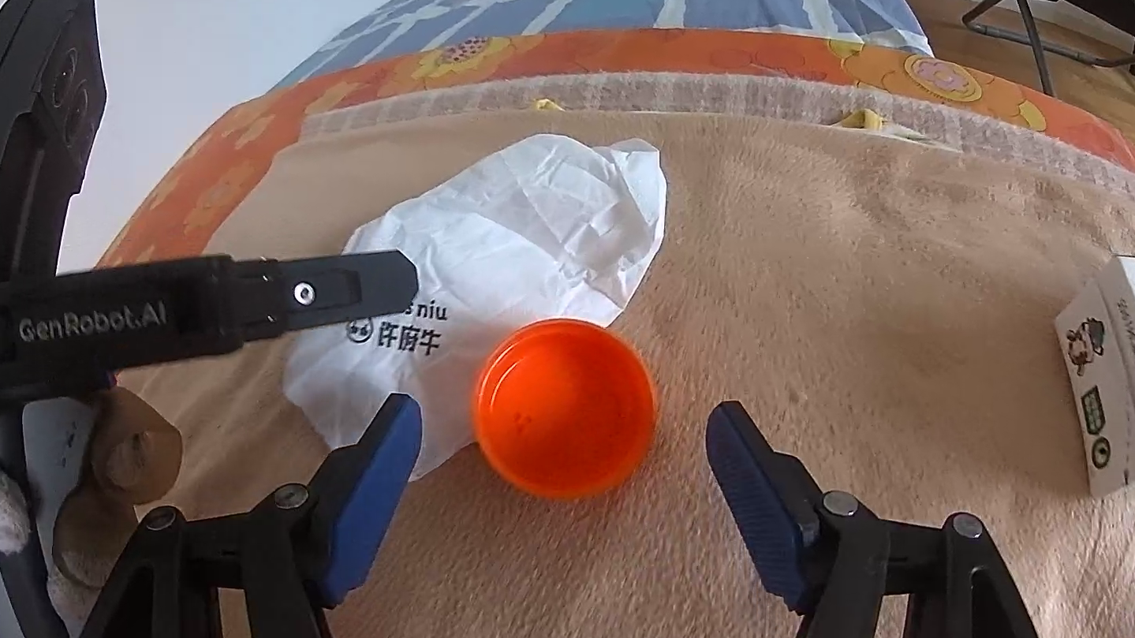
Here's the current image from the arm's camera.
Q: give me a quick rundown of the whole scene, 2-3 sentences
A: A fuzzy tan blanket covers the work surface, with an orange floral fabric along its far edge and blue patterned fabric beyond that. A round orange cap or cup and a crumpled white bag with printed text lie on the blanket, and part of a white box shows at the right. Black gripper parts with blue pads are in the foreground, and an arm labelled GenRobot.AI comes in from the left.
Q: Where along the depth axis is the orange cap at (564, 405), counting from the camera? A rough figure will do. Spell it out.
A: Thirteen centimetres
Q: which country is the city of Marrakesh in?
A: Morocco
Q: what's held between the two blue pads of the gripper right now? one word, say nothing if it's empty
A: Nothing
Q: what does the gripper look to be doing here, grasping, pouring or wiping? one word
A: Grasping
